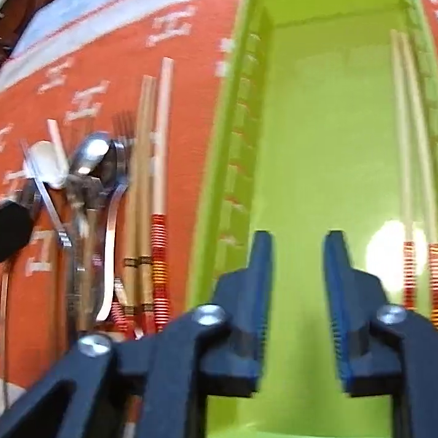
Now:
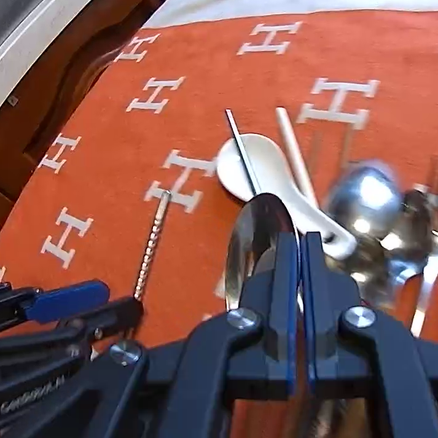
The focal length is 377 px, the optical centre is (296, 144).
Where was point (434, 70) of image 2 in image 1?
[141, 57]
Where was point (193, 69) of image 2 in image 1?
[15, 116]
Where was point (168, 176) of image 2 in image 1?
[6, 188]
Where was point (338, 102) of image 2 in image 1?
[86, 104]
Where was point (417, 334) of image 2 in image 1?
[117, 225]
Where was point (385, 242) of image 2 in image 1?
[100, 178]
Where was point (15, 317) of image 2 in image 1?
moved
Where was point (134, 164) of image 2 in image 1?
out of view
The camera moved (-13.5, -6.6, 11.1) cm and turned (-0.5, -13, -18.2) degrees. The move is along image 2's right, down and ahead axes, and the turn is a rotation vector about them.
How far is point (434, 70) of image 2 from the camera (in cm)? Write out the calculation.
Match in image 1: (141, 57)
Lens distortion: too large to triangulate
Depth ≈ 24.6 cm
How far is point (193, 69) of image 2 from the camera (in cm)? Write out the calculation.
Match in image 1: (15, 116)
Lens distortion: too large to triangulate
Depth ≈ 33.0 cm
